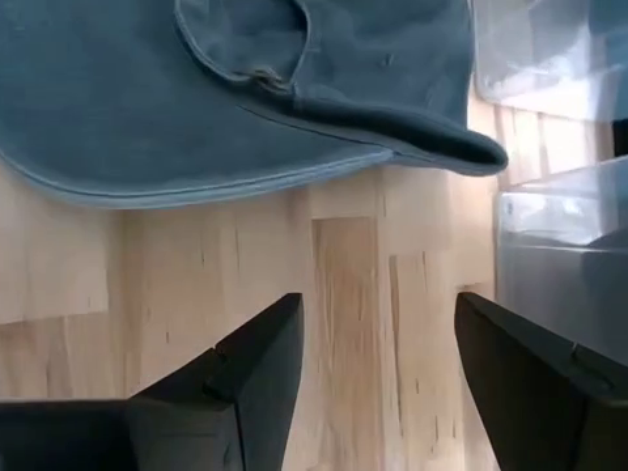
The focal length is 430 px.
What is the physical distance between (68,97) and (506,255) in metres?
0.233

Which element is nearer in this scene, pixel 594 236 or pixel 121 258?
pixel 121 258

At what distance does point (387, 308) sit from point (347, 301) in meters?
0.025

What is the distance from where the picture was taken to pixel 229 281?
0.185 meters

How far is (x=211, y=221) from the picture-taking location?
18.2 cm

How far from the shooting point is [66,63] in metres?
0.153

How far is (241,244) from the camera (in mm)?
188

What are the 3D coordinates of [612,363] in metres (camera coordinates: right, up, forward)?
(0.049, -0.021, 0.064)

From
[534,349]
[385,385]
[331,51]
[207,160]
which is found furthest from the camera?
[385,385]

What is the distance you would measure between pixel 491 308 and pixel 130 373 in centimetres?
13.8

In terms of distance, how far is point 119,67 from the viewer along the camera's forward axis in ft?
0.520

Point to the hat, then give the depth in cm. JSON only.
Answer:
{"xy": [223, 92], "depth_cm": 16.5}

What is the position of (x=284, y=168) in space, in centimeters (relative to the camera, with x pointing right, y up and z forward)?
(-1.0, 2.4, 15.1)

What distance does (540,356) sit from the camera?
67mm

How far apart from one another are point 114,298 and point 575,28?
0.355 metres

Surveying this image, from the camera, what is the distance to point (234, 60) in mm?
172

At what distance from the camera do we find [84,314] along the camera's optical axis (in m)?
0.161

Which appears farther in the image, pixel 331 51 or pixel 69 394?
pixel 331 51
